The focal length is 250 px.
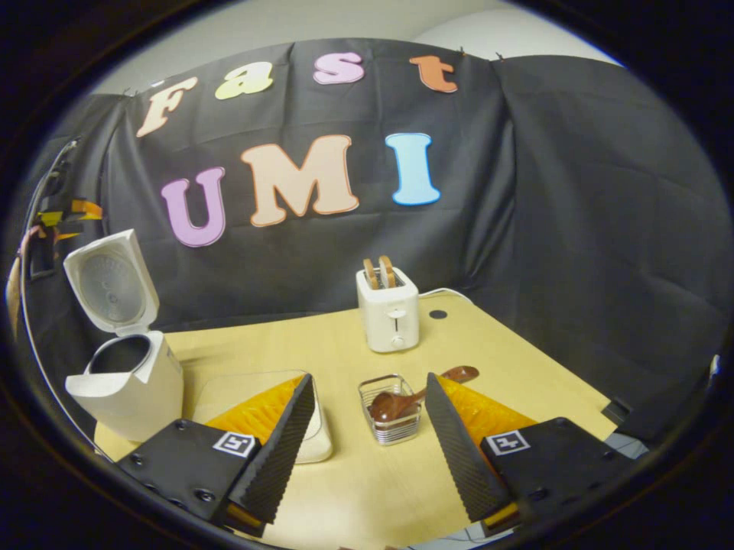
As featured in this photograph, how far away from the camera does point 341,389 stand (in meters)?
0.45

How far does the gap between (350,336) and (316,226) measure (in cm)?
41.1

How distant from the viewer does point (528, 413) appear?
1.016ft

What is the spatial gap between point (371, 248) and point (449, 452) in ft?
2.56

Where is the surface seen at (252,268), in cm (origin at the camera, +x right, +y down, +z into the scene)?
(-38.6, -2.7, 76.7)

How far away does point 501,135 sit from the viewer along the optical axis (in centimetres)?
77.4

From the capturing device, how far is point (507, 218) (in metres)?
0.85

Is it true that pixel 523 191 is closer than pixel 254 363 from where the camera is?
No

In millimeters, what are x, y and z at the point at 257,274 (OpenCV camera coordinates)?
(-373, -3, 778)

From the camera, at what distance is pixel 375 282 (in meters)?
0.58

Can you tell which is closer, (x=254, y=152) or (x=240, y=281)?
(x=254, y=152)

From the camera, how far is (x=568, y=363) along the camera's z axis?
67.3 centimetres

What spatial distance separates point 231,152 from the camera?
2.034 ft

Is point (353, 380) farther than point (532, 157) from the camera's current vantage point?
No

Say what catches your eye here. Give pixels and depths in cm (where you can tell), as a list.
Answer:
- wooden spoon (411, 399): 30.2 cm
- rice cooker (125, 374)
- chopstick holder (390, 430): 28.7 cm

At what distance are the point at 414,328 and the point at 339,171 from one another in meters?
0.61

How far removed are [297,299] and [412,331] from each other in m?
0.46

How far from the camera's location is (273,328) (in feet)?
2.27
